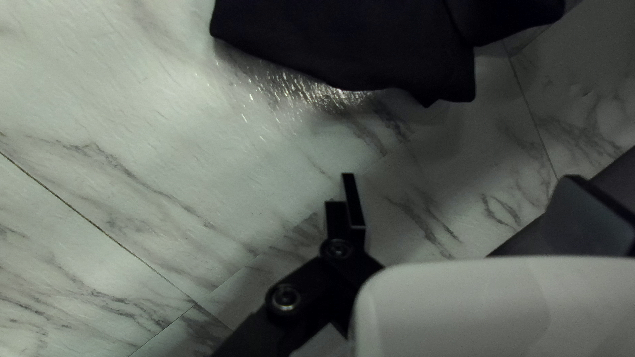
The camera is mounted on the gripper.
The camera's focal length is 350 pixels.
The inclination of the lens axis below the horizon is 64 degrees.
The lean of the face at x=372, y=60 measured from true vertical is 72 degrees.
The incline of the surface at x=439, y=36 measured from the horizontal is 26 degrees.
